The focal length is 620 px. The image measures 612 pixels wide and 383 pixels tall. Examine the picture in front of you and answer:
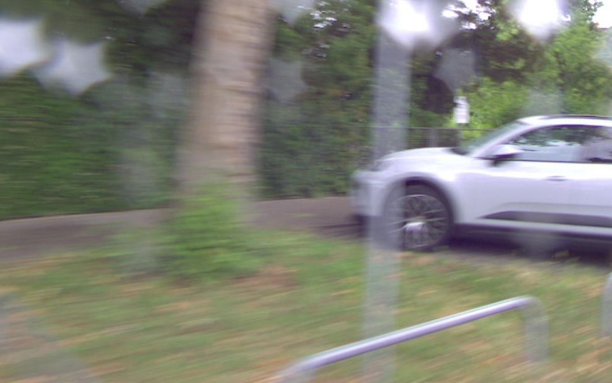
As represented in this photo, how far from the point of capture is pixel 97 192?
881 cm

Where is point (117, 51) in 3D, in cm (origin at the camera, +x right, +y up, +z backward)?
(-273, 197, -910)

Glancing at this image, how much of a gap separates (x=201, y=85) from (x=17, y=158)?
3.81m

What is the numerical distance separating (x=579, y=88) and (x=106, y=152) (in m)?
16.4

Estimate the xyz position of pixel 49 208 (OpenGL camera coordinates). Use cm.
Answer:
(-337, -20, -849)

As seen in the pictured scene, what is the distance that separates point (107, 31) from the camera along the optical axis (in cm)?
872

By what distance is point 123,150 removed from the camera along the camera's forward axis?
888 cm

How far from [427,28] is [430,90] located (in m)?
1.62

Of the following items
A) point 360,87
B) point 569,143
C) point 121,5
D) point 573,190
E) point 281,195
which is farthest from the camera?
point 360,87

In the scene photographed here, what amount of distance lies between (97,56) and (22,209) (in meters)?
2.23

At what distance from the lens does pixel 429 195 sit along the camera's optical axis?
23.0 feet

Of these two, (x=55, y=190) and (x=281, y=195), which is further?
(x=281, y=195)

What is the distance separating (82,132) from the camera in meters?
8.58

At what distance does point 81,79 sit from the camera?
339 inches

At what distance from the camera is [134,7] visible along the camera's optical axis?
1015 centimetres

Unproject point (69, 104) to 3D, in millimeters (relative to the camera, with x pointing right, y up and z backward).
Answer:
(-3136, 1124, -8428)

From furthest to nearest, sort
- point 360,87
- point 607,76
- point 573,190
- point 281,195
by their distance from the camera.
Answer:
point 607,76 > point 360,87 > point 281,195 > point 573,190

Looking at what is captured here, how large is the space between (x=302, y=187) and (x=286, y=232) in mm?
3712

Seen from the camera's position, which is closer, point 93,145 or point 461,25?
point 93,145

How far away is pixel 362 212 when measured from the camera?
742 cm

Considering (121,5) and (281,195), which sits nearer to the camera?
(121,5)

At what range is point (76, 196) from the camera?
8.67 metres

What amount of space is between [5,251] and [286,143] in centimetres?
500
